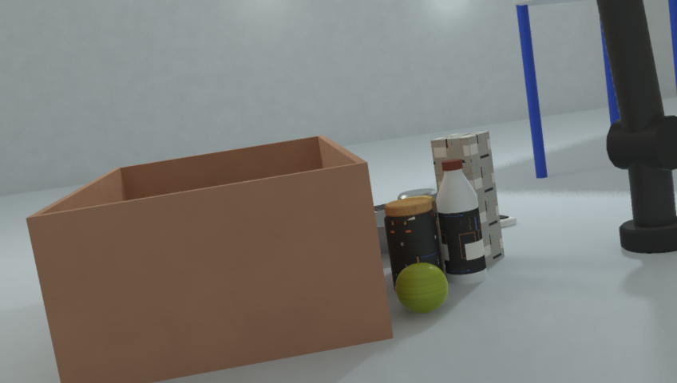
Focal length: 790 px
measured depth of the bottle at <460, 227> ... 114.5 cm
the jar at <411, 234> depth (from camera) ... 111.9 cm
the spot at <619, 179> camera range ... 181.6 cm
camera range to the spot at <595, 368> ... 79.3 cm
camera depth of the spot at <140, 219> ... 92.2 cm
